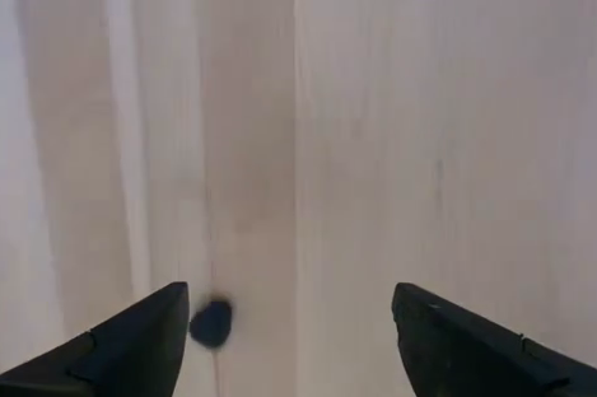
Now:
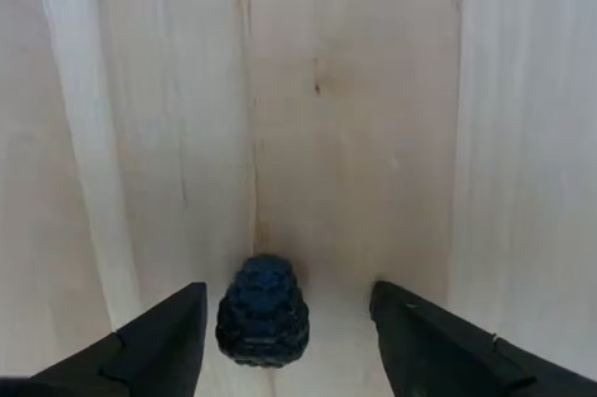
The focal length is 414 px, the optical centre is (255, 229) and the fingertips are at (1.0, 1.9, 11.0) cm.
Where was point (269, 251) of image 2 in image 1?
[220, 300]
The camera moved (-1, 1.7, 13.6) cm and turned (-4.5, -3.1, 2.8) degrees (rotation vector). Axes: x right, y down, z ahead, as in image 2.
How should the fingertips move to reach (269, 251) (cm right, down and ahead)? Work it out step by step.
Same point in image 1: (220, 300)
Lens distortion: small
Without the rotation = (220, 300) rotated by (4.5, 3.1, -2.8) degrees = (245, 268)
Parallax in x = 245 − 269 = -24 px
Pixels from centre = 245 − 255 = -10 px
Depth = (focal length × move right − pixels from centre × move ahead) / parallax = (414 × (-1) − (-10) × 13.6) / (-24) = (-414 − (-136)) / (-24) = -278 / (-24) = 11.6 cm
Right of the camera = (x − centre x) × depth / focal length = (269 − 255) × 11.6 / 414 = 0.4 cm
Down from the camera = (y − centre y) × depth / focal length = (251 − 229) × 11.6 / 414 = 0.6 cm
From the fingertips = (right, down, depth) − fingertips = (0.4, 0.6, 11.6) − (1.0, 1.9, 11.0) = (-0.6, -1.3, 0.6) cm
Between the fingers? maybe
